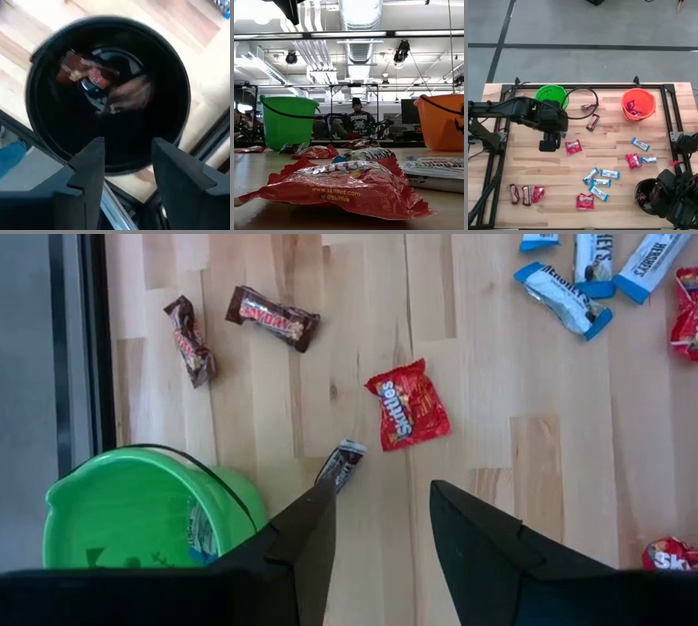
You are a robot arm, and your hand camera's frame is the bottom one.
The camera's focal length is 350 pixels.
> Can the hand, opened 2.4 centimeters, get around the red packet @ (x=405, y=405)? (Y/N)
N.
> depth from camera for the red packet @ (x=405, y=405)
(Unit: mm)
It's roughly 338 millimeters from the lens.
